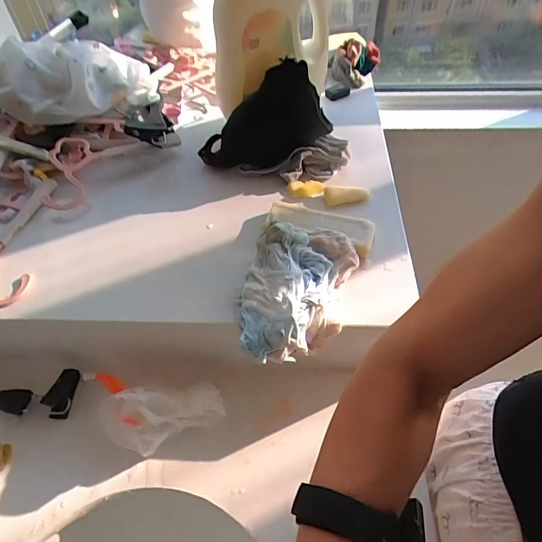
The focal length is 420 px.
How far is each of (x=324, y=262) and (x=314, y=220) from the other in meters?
0.075

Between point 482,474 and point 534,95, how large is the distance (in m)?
1.010

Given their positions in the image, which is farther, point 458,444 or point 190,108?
point 190,108

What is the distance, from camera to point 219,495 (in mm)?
428

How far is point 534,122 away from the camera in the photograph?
1016 mm

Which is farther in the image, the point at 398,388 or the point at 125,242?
the point at 125,242

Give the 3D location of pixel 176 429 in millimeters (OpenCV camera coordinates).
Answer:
(-102, 171, 453)

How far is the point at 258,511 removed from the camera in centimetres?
41.7

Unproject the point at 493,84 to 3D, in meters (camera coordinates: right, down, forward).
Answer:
(0.534, -0.447, 1.006)

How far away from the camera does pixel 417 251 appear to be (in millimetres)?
1184

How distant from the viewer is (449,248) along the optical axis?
116.4 centimetres

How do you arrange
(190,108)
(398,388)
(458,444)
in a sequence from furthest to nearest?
(190,108)
(458,444)
(398,388)

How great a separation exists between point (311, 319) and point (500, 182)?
0.900 m

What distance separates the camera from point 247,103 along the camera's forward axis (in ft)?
1.887

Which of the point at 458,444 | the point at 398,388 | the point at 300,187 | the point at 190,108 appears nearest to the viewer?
the point at 398,388

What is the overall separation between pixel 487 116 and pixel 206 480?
3.333 ft

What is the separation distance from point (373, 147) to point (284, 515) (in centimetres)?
52.3

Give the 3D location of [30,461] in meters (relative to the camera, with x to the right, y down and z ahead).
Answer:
(-0.260, 0.206, 0.454)

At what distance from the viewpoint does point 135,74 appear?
2.190 feet

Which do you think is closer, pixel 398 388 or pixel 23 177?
pixel 398 388

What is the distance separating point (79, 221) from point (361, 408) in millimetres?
465

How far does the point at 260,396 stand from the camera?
489 mm

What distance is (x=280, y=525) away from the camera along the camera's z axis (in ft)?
1.316
